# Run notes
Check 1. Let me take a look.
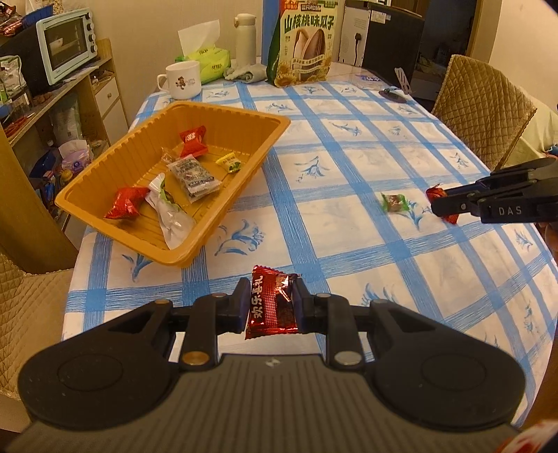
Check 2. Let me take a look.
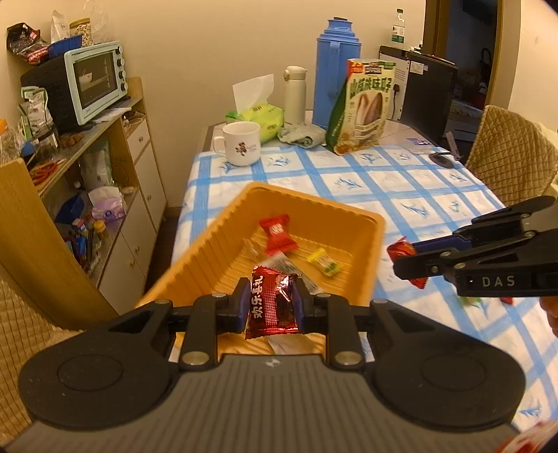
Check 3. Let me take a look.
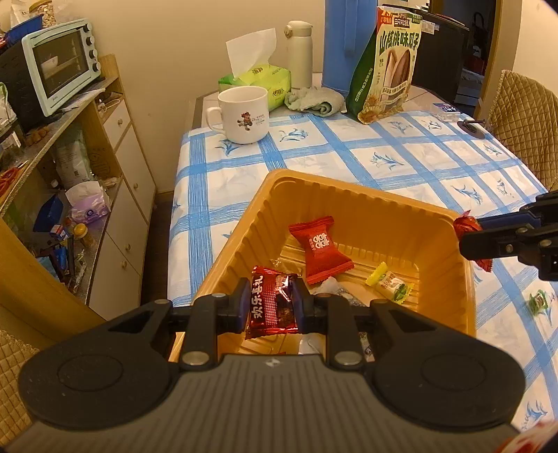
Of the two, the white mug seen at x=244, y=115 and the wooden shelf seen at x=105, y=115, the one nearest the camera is the white mug.
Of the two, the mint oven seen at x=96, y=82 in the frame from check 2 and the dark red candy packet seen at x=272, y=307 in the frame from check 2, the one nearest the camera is the dark red candy packet.
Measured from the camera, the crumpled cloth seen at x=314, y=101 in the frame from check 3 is 48.0 cm away.
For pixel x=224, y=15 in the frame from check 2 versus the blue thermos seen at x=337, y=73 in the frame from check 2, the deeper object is pixel x=224, y=15 in the frame from check 2.
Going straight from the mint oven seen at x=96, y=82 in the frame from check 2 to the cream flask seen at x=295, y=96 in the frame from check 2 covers 81.5 cm.
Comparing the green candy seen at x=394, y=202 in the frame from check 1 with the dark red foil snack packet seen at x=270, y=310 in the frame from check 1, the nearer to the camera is the dark red foil snack packet.
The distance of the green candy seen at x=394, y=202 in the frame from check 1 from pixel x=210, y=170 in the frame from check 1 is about 26.3 cm.
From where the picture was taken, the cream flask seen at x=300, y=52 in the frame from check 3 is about 55.0 cm away.
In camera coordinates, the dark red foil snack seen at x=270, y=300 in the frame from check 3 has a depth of 14.6 cm.
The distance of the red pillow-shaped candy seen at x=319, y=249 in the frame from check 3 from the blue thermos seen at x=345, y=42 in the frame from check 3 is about 47.6 cm.
